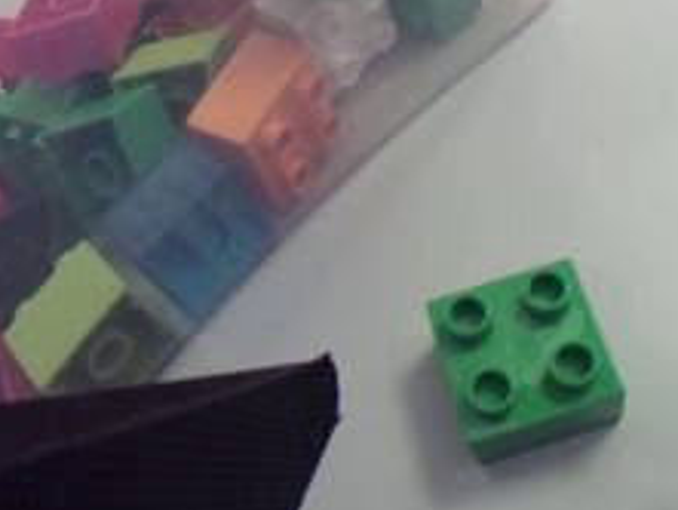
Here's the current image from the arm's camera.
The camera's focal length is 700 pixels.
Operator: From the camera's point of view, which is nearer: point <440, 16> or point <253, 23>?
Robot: point <253, 23>
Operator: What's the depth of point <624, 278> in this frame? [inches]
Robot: 5.8
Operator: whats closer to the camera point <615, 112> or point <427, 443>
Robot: point <427, 443>
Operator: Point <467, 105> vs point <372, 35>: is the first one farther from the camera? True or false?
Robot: true
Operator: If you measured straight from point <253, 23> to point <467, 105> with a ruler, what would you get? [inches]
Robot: 3.2
